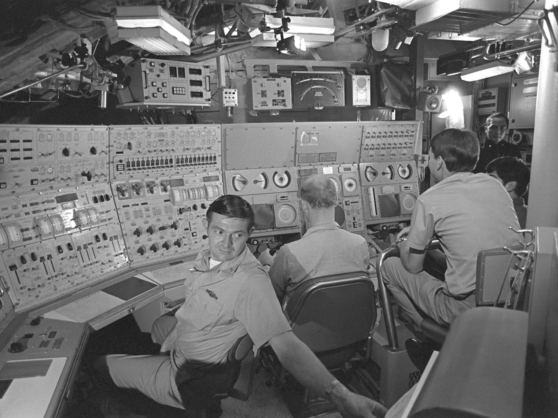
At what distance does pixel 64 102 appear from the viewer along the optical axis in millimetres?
4359

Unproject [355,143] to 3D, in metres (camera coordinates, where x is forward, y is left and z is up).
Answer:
(5.06, -0.91, 0.77)

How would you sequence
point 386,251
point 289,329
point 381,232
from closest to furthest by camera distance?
point 289,329, point 386,251, point 381,232

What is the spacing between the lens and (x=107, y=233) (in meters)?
3.43

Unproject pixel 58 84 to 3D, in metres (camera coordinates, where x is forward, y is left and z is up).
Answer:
(3.76, 1.92, 1.08)

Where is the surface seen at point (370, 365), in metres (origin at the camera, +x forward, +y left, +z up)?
(2.85, -0.61, -1.04)

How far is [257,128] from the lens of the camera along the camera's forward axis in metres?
4.45

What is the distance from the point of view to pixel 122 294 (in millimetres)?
3020

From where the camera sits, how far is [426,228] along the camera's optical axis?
243 cm

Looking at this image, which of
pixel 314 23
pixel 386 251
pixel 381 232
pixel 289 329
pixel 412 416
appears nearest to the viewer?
pixel 412 416

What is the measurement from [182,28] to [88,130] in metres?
1.12

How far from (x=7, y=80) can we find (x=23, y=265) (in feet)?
4.40

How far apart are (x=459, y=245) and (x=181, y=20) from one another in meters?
2.59

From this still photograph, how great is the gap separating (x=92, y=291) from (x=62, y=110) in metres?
2.22

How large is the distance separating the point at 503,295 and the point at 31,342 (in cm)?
235

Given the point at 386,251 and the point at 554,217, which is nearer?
the point at 386,251

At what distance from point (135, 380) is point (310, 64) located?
428cm

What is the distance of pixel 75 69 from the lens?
11.2 feet

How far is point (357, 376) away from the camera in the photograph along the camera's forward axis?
2964 millimetres

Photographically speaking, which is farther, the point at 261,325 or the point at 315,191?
the point at 315,191

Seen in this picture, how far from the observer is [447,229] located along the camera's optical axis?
2394mm

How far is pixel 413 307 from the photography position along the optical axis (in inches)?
103

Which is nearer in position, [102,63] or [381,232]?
[102,63]
